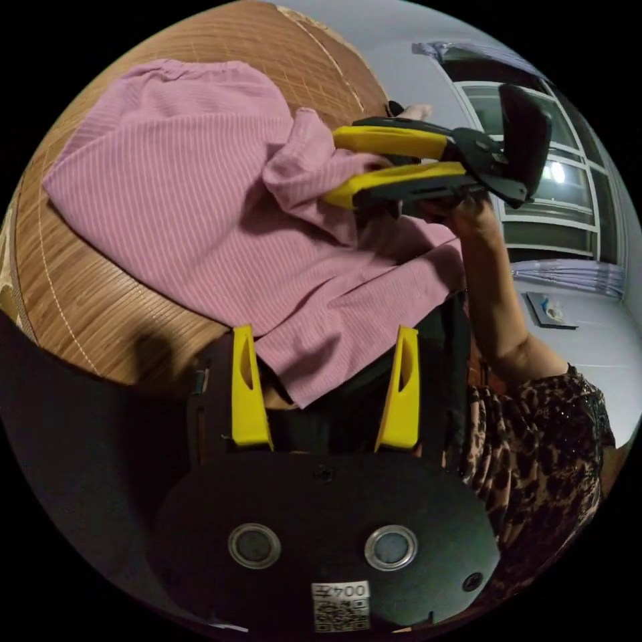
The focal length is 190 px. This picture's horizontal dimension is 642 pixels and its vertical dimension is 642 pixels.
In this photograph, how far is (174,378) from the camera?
0.303 ft

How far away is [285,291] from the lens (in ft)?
0.510
